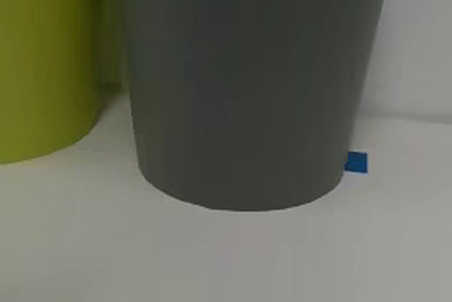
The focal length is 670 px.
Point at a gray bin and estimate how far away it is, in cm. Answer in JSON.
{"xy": [251, 16], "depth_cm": 38.7}
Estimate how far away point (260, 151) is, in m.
0.432
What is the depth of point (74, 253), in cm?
38.7
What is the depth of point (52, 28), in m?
0.460
